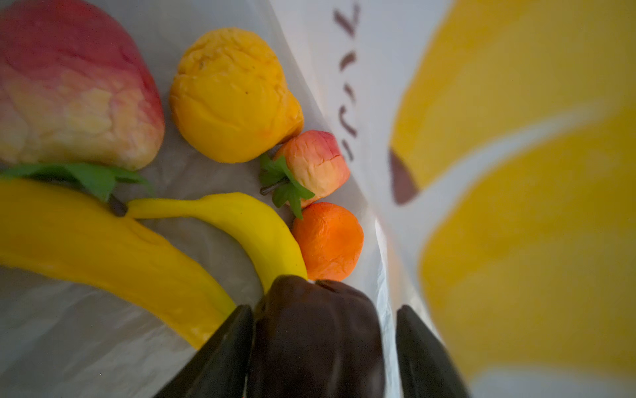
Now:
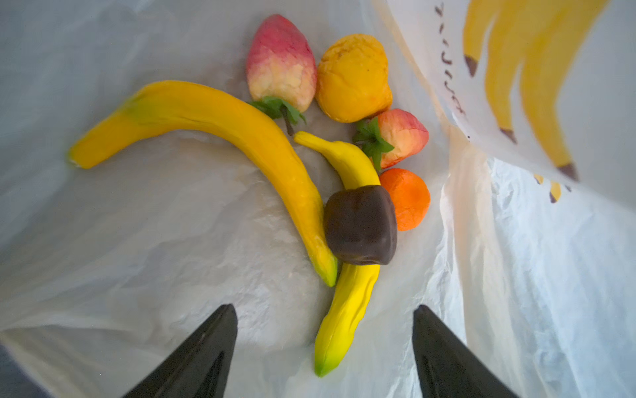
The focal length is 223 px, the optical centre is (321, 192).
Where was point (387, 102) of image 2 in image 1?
[296, 123]
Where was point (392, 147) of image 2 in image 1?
[312, 193]
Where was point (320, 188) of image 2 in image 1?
[215, 264]
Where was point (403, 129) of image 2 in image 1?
[323, 161]
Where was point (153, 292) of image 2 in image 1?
out of view
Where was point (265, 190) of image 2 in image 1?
[100, 306]
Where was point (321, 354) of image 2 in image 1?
out of view
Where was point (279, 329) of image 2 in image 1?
out of view
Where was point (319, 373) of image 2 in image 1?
out of view
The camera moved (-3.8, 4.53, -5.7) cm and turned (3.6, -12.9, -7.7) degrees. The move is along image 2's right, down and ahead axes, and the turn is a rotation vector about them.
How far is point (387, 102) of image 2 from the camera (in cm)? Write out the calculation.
Match in image 1: (296, 123)
Lens distortion: small
With the camera's turn undone = (296, 123) rotated by (-3.6, 12.9, 7.7) degrees = (355, 138)
Disparity in y = 138 - 102 = 36 px
Pixels from centre = 138 - 192 = -54 px
Depth = (focal length * move down - pixels from centre * move ahead) / disparity = (223 * 4.53 - (-54) * (-5.7)) / 36 = (1010.19 - 307.8) / 36 = 702.39 / 36 = 19.5 cm
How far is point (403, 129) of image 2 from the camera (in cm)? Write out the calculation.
Match in image 1: (323, 161)
Lens distortion: small
With the camera's turn undone = (323, 161) rotated by (-3.6, 12.9, 7.7) degrees = (377, 178)
Disparity in y = 178 - 129 = 49 px
Pixels from centre = 178 - 192 = -14 px
Depth = (focal length * move down - pixels from centre * move ahead) / disparity = (223 * 4.53 - (-14) * (-5.7)) / 49 = (1010.19 - 79.8) / 49 = 930.39 / 49 = 19.0 cm
